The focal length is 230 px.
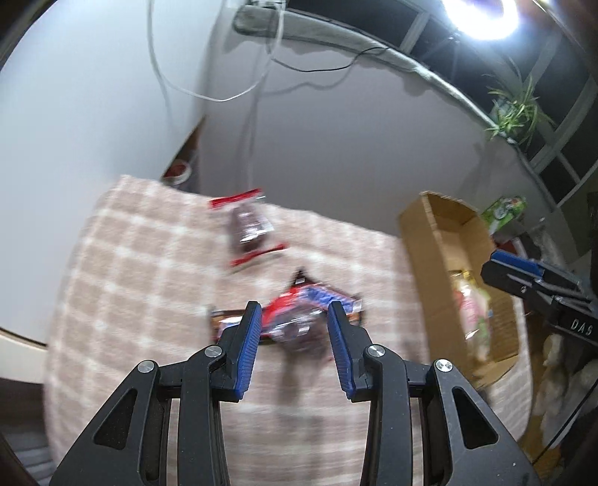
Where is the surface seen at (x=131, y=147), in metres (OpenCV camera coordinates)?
(-0.236, -0.146, 0.248)

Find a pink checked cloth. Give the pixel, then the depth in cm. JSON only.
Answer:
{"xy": [150, 269], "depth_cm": 18.4}

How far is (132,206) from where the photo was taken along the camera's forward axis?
204 mm

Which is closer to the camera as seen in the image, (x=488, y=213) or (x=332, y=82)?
(x=332, y=82)

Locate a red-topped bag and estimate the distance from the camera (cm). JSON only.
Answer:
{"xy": [303, 310], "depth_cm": 17.5}

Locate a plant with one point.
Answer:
(516, 108)

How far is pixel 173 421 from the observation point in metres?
0.13

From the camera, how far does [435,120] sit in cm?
47.7

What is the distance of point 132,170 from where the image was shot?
27.1 cm

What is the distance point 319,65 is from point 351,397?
0.58 m

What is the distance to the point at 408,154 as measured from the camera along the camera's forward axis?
23.27 inches

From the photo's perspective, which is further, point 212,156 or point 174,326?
point 212,156

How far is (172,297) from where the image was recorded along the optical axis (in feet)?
0.59

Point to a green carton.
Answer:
(505, 209)

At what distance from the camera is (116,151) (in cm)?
21.2

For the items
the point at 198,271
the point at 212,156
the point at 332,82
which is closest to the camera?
the point at 198,271

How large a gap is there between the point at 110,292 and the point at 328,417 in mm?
229

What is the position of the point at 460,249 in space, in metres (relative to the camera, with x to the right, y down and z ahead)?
(0.287, 0.002, 0.323)

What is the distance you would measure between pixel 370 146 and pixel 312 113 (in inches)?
7.59

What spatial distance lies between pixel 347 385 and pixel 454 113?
2.302ft

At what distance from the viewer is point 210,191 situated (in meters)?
0.79
